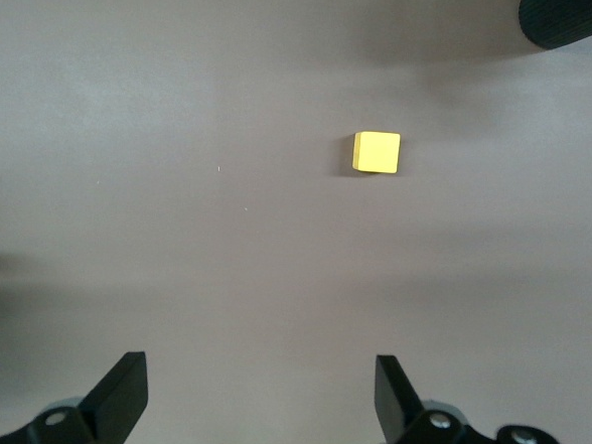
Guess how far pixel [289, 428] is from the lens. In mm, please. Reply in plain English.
Pixel [289, 428] lies at roughly 624 millimetres from the camera.

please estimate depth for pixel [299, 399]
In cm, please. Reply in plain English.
The distance between the lens and pixel [299, 399] is 61.4 centimetres.

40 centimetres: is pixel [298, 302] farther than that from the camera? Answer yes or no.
Yes

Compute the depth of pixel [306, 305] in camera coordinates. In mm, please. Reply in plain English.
Pixel [306, 305] is at a depth of 584 millimetres.

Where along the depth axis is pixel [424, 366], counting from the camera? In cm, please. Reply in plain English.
Pixel [424, 366] sits 60.4 centimetres from the camera.

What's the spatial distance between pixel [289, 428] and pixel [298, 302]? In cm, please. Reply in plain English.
The real-world distance between pixel [289, 428] and pixel [298, 302] is approximately 21.7 centimetres.

